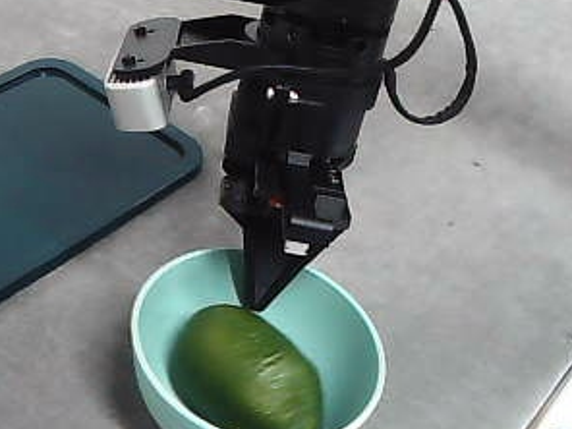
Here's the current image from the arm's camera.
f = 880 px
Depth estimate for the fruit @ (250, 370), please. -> 40 centimeters
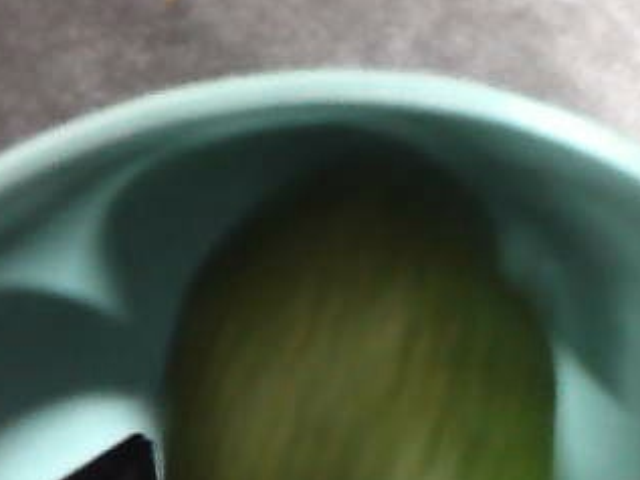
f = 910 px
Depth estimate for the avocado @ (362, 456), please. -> 10 centimeters
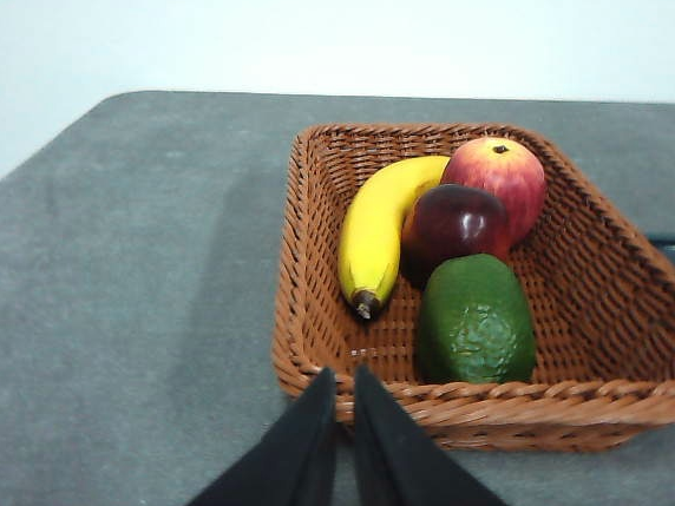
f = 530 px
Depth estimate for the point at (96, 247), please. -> 38 centimeters
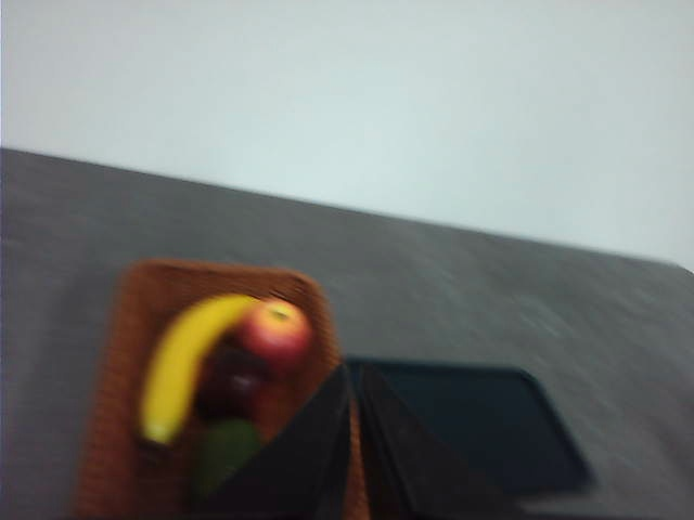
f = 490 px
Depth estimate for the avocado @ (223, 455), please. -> 35 centimeters
